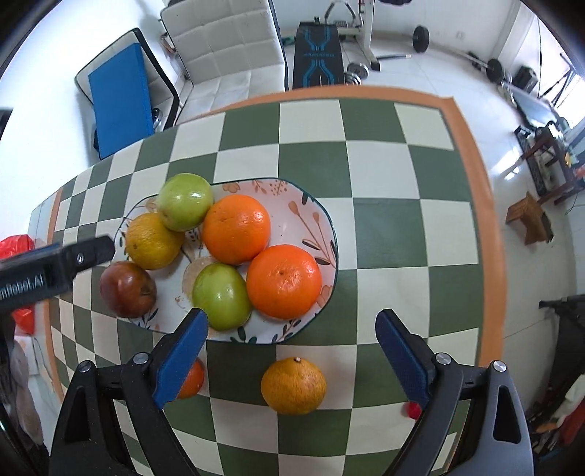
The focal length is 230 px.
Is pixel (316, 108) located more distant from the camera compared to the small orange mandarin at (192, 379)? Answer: yes
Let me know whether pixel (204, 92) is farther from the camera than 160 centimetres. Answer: no
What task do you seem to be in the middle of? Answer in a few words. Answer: Moving fruit to or from a plate
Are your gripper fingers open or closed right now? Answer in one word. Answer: Open
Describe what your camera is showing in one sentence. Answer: Two black gripper fingers reach over a green and white checked table, where a patterned plate holds several round fruits and a few more items lie on the table beside it.
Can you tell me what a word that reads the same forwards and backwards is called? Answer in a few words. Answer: A palindrome
